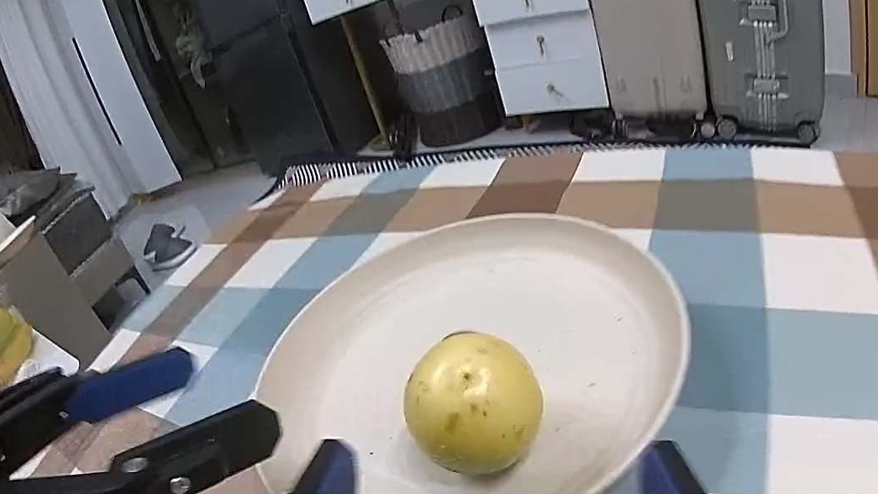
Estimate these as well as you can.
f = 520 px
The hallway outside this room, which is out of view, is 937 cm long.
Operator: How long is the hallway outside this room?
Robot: 937 cm.
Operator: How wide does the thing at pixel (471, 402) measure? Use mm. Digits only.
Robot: 53
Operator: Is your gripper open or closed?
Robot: Open.
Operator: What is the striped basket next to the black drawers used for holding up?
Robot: The drawers beside the basket are white, not black.
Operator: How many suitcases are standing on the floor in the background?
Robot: Two.
